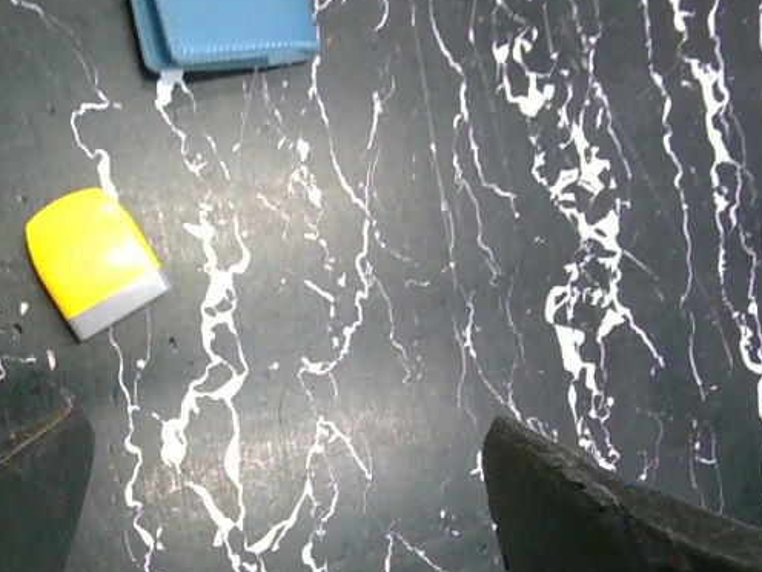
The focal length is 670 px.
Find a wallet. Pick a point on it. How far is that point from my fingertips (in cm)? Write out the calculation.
Where the fingertips would meet: at (281, 419), depth ≈ 14.9 cm
Wallet: at (220, 14), depth ≈ 27.3 cm
Ahead = object depth - fingertip depth = 27.3 - 14.9 = 12.4 cm
Right of the fingertips ≈ -2.7 cm
Down from the fingertips ≈ -15.2 cm
Straight-line distance = √(ahead² + right² + down²) = √(12.4² + (-2.7)² + (-15.2)²) = 19.8 cm
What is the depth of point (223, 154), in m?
0.30
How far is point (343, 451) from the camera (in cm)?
32.3
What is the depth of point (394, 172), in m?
0.33
